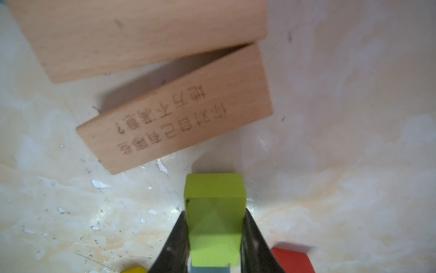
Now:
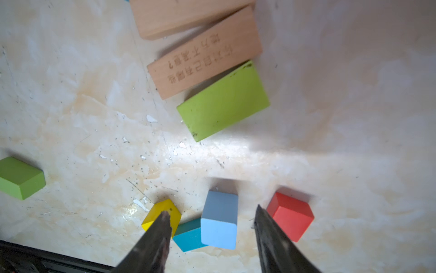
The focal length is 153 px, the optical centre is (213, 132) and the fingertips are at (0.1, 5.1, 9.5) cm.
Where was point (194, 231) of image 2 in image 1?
out of view
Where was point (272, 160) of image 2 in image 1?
[271, 220]
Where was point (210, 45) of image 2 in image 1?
[188, 102]
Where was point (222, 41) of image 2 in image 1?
[209, 97]
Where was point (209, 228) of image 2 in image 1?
out of view
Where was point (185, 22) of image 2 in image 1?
[139, 62]
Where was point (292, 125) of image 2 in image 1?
[296, 185]
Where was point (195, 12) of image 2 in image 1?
[156, 48]
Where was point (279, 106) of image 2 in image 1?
[283, 164]
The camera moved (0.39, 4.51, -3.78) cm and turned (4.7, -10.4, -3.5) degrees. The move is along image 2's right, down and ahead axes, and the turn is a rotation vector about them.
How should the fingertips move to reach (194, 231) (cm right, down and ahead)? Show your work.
In image 1: out of view, so can't triangulate
Depth by eye ≈ 15.9 cm
Right of the camera ≈ -2.0 cm
Down from the camera ≈ 9.6 cm
From the fingertips = (right, down, depth) - fingertips = (-2.0, 9.6, 15.9) - (0.1, 5.1, 9.5) = (-2.1, 4.5, 6.4) cm
Would the fingertips close on that exact spot? no
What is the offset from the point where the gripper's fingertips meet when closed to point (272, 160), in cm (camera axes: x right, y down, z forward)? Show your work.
In image 1: (271, 220)
Lens distortion: small
Corrected for the turn = (271, 220) rotated by (-4.7, 10.4, 3.5) degrees = (303, 252)
Disparity in y = 252 - 160 = 92 px
Pixels from centre = 252 - 132 = 120 px
Depth = (focal length · move down - pixels from centre · move ahead) / disparity = (153 · 4.51 - 120 · (-3.78)) / 92 = (690.03 - (-453.6)) / 92 = 1143.63 / 92 = 12.4 cm
Right of the camera ≈ 4.8 cm
Down from the camera ≈ 2.1 cm
From the fingertips = (right, down, depth) - fingertips = (4.8, 2.1, 12.4) - (0.1, 5.1, 9.5) = (4.7, -3.0, 2.9) cm
Would the fingertips close on that exact spot? no
